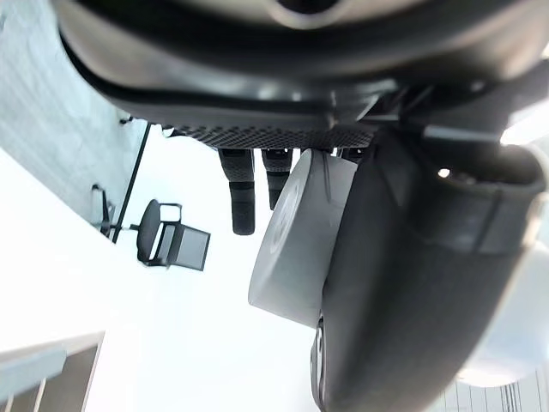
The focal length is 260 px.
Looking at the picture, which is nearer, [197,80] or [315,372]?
[197,80]

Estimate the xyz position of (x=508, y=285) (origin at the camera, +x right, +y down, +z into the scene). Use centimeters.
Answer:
(4.1, 1.2, 4.7)

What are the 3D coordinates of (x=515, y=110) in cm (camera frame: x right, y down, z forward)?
(4.2, -2.0, 4.7)

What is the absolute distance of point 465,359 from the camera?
53 mm

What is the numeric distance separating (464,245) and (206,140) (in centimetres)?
7.4

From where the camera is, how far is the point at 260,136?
7.7cm

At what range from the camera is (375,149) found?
0.057m

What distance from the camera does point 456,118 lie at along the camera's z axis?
4.7 centimetres

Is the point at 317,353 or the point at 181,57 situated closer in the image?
the point at 181,57

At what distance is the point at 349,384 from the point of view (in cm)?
6.4

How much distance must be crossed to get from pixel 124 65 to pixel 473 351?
92 mm

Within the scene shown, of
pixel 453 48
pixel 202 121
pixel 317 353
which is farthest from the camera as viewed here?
pixel 317 353

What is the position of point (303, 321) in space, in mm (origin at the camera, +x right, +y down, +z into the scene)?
(6, 39, 96)

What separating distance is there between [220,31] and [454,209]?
4.8 centimetres

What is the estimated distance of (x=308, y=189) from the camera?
83mm

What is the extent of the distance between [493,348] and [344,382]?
0.049 m

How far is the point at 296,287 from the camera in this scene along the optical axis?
9.1 cm

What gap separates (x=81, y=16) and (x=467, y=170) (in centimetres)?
7.5

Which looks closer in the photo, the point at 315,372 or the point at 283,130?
the point at 283,130

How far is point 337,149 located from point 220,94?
0.227 feet

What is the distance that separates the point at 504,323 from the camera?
7.6 centimetres

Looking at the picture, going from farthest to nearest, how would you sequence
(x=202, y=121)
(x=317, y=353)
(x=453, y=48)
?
(x=317, y=353) > (x=202, y=121) > (x=453, y=48)

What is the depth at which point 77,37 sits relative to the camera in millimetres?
50
